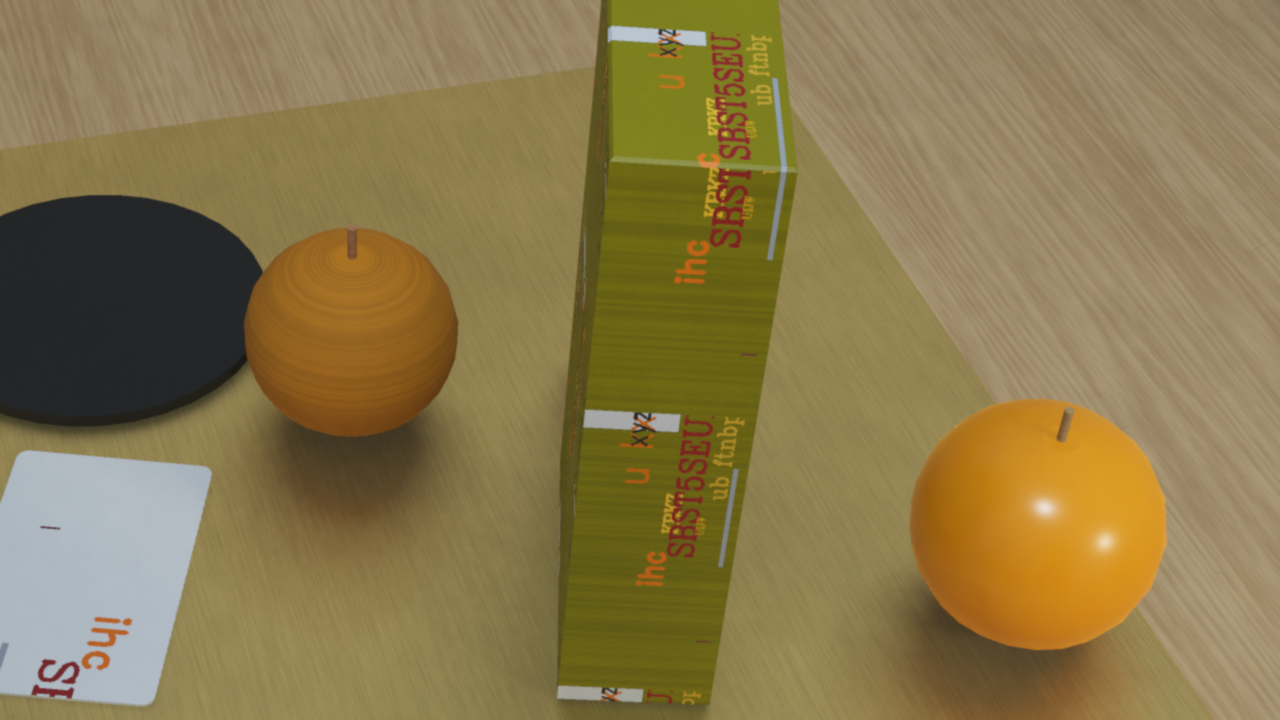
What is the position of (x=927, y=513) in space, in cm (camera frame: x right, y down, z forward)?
(7.5, 4.0, 60.0)

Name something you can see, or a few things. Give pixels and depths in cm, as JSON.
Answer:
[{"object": "coaster", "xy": [117, 309], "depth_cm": 68.5}, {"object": "card", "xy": [93, 573], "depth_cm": 61.1}]

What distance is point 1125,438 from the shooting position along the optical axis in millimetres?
603

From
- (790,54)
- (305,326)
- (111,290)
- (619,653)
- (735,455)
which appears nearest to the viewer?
(735,455)

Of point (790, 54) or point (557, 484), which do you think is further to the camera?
point (790, 54)

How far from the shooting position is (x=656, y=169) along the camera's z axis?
481mm

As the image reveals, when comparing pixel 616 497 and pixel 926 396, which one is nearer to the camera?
pixel 616 497

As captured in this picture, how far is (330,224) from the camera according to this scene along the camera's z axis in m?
0.73

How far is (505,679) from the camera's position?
23.52 inches

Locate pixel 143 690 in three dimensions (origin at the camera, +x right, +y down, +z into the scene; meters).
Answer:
(-0.125, 0.083, 0.583)

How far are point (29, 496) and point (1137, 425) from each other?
1.12 metres

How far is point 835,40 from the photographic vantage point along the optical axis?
195.2cm

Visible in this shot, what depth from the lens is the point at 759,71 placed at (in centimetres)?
50.7

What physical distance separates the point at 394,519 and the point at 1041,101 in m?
1.36

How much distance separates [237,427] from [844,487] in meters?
0.17

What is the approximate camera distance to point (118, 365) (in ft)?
2.19

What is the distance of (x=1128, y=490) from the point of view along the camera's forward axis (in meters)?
0.59

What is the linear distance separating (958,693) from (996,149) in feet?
4.23
